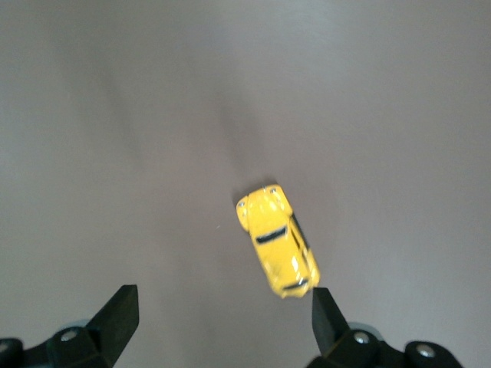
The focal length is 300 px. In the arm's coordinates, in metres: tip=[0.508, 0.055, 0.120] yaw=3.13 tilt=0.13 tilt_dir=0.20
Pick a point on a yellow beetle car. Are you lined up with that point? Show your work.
Yellow beetle car: at (265, 212)
Spot straight below the gripper: (247, 236)
Error right in the image ~ 0.016 m
Error up in the image ~ 0.022 m
Image right, in the arm's axes = (cos(yaw), sin(yaw)) = (cos(3.13), sin(3.13)) = (-1.000, 0.012)
Image up, in the arm's axes = (-sin(yaw), cos(yaw)) = (-0.012, -1.000)
Move = error right * image right + error up * image up = 0.016 * (-1.000, 0.012) + 0.022 * (-0.012, -1.000) = (-0.016, -0.022) m
New position = tip + move = (0.508, 0.055) + (-0.016, -0.022) = (0.492, 0.033) m
Length of the move = sqrt((-0.016)**2 + (-0.022)**2) = 0.027 m
Lined up (within 0.02 m)? 0.027 >= 0.02, so no
